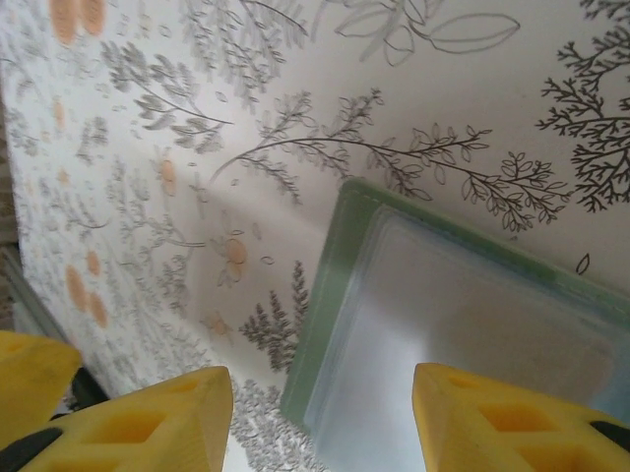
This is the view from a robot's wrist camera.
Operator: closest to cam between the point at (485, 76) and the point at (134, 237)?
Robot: point at (485, 76)
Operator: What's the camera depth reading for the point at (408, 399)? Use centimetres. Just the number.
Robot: 11.1
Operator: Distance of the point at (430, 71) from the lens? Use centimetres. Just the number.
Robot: 9.8
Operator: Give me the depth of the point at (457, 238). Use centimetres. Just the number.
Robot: 9.6
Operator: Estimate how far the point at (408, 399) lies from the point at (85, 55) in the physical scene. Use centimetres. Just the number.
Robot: 24.7
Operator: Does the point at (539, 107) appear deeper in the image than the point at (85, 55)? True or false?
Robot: false
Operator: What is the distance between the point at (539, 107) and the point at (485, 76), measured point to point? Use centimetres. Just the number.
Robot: 1.5
